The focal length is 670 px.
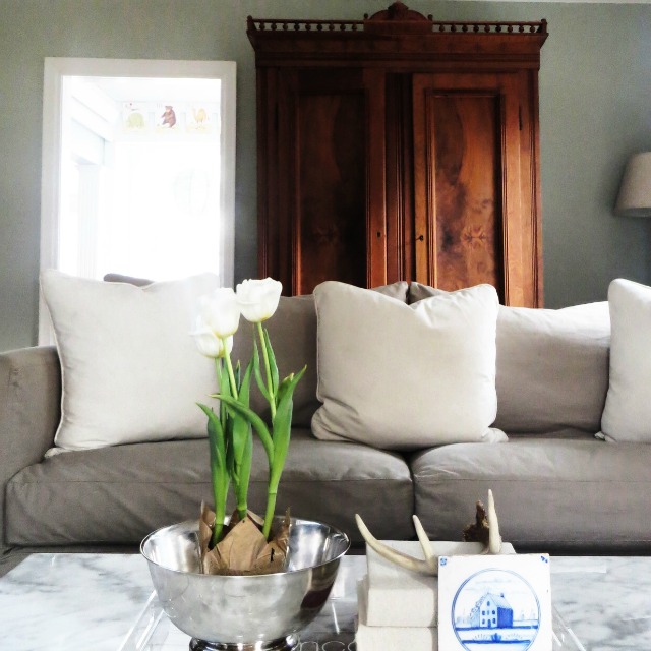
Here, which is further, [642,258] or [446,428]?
[642,258]

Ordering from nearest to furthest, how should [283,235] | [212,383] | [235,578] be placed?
1. [235,578]
2. [212,383]
3. [283,235]

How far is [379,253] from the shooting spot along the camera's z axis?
10.9 ft

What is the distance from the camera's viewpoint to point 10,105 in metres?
3.81

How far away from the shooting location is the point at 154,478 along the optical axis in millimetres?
1459

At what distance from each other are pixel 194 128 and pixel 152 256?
1257 millimetres

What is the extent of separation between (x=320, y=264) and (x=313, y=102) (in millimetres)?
815

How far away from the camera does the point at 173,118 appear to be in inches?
243

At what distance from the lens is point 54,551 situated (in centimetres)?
143

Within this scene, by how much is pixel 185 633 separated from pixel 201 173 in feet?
19.8

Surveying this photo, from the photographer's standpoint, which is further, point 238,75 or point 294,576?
point 238,75

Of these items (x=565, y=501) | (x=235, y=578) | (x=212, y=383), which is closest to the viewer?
(x=235, y=578)

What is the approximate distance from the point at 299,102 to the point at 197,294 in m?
1.83

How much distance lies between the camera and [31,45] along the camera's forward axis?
3816 millimetres

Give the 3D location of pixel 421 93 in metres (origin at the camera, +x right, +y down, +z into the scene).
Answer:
(0.48, -1.16, 3.34)

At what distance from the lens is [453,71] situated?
11.0ft

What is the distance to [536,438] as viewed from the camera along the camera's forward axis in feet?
5.91

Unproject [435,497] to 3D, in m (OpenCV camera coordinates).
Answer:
(0.23, 0.37, 1.42)

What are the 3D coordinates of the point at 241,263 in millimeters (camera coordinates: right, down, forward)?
(-477, -350, 3787)

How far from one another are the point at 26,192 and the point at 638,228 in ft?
11.5

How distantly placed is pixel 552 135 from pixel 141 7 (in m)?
2.48

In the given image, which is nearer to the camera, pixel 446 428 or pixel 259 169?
pixel 446 428

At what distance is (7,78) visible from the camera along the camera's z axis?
381 centimetres
